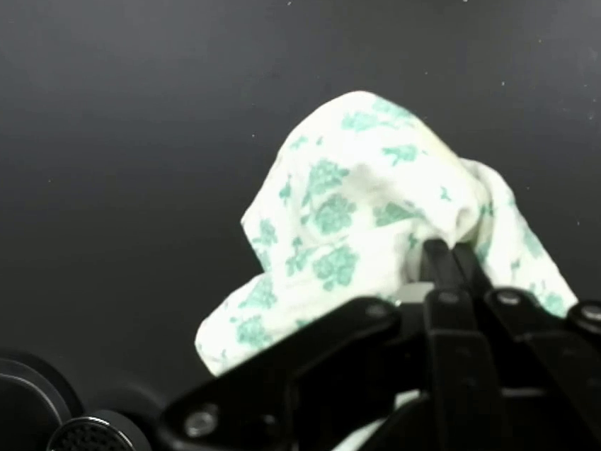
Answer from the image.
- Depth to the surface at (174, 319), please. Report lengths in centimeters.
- ~42.0 cm.
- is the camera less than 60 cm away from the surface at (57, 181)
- Yes.
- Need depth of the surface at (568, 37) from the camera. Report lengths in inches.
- ~12.1 in.
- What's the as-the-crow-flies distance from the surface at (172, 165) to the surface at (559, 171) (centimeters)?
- ~27.8 cm.
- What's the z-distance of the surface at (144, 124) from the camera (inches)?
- ~16.2 in.
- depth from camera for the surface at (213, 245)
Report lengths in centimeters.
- ~40.3 cm.
